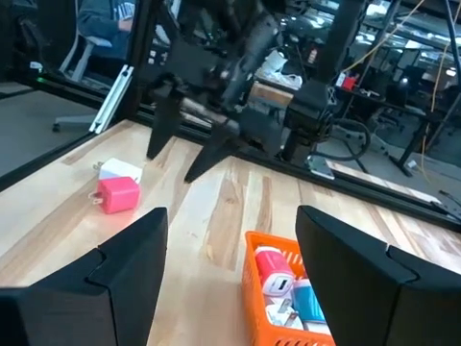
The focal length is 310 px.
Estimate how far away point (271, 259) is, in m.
0.285
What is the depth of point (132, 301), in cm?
7.2
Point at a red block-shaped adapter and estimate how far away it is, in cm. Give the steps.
Pixel: (118, 188)
Endpoints: (98, 197), (139, 190)
Size in the image = sqrt((139 - 98)^2 + (197 - 190)^2) = 42 px
Real size: about 5.0 cm
Distance = focal length * real size / size in the image = 310 * 5.0 / 42 = 36.9 cm
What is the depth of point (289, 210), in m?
0.507
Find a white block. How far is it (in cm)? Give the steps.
Pixel: (116, 168)
Endpoints: (100, 168), (141, 172)
Size in the image = sqrt((141 - 100)^2 + (172 - 168)^2) = 41 px
Real size: about 5.4 cm
Distance = focal length * real size / size in the image = 310 * 5.4 / 41 = 40.8 cm
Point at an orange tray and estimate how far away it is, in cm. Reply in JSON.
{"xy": [265, 330], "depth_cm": 23.6}
